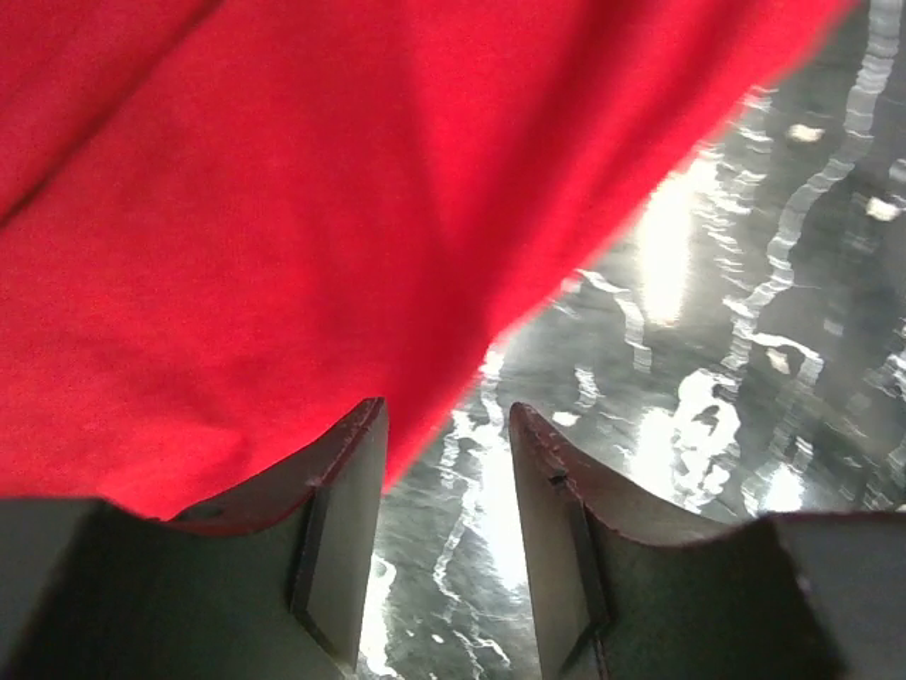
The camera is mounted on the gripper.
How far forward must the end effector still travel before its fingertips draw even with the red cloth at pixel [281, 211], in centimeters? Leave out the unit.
4.7
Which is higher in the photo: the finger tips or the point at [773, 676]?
the finger tips
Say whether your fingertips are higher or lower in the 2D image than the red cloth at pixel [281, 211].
lower
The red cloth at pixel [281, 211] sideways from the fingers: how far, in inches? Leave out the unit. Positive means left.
1.9
